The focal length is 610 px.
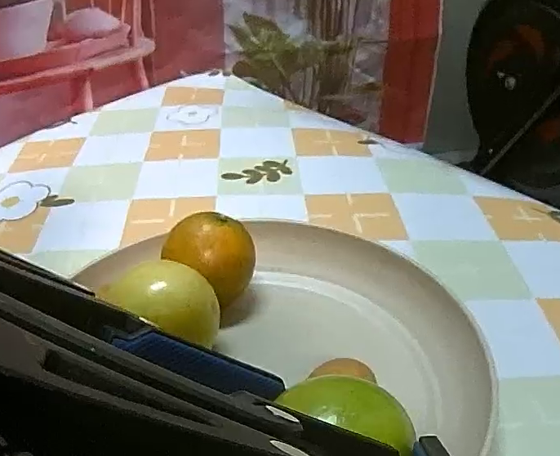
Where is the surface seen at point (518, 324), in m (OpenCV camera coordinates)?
(0.116, 0.046, 0.280)

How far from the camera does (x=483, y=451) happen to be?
0.185 metres

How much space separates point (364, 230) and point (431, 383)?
131mm

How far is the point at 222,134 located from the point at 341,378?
0.334 metres

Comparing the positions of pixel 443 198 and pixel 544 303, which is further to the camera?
pixel 443 198

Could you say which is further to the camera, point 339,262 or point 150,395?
point 339,262

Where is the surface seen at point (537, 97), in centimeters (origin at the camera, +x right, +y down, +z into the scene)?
(50.7, -27.4, 113.0)

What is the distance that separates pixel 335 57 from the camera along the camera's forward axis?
101.5 cm

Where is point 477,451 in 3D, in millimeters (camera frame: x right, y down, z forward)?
(66, 74, 187)

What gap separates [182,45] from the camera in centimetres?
92.8

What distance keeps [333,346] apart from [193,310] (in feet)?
0.217

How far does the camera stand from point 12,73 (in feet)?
2.795

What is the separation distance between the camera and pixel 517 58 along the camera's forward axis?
3.838 ft

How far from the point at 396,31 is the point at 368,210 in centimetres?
74.5

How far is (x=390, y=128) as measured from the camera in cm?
111.7

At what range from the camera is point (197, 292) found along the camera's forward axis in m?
0.236

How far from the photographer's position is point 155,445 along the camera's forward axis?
0.226 ft

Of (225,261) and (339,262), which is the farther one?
(339,262)

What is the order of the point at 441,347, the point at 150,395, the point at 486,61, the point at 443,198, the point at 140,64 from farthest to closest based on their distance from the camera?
the point at 486,61 → the point at 140,64 → the point at 443,198 → the point at 441,347 → the point at 150,395

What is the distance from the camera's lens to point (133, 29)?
889 mm

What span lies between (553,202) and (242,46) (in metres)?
0.720

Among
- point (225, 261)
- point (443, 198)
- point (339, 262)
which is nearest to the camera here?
point (225, 261)

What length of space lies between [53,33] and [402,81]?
602mm
